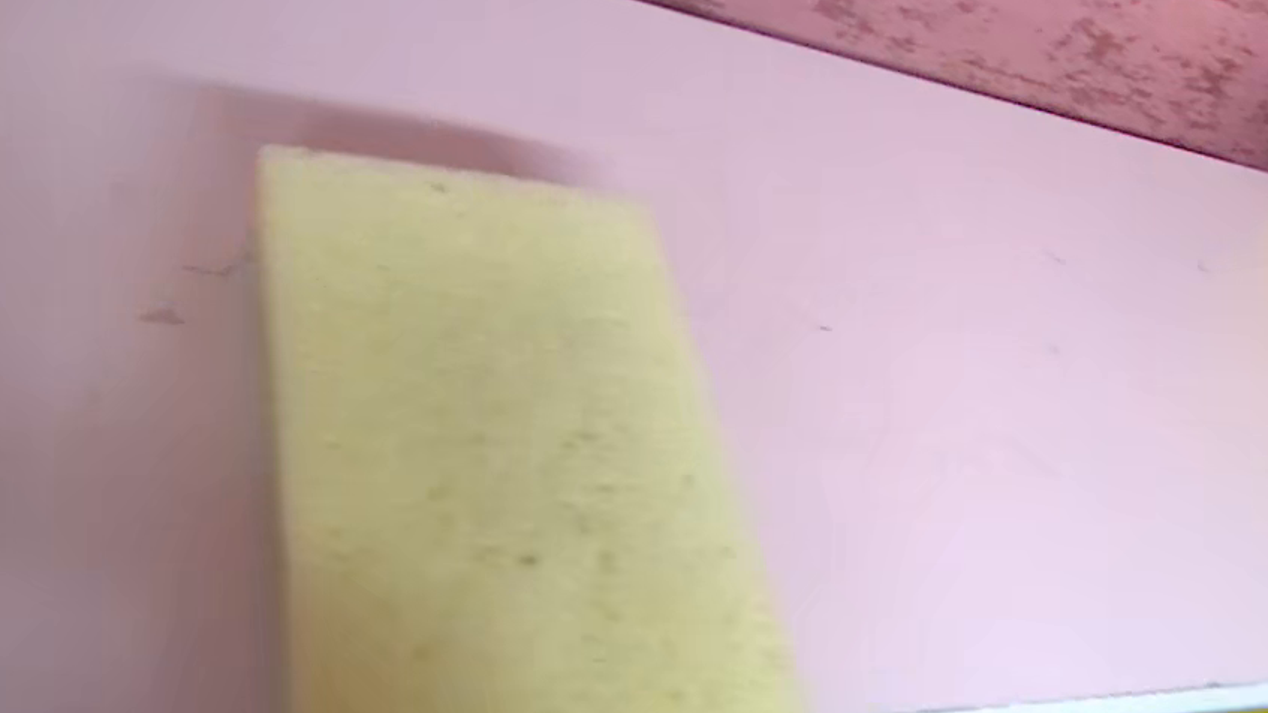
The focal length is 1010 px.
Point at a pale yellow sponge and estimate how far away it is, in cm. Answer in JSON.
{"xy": [539, 703], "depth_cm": 13.1}
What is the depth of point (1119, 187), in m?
0.343
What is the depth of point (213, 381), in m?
0.162
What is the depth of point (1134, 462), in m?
0.256
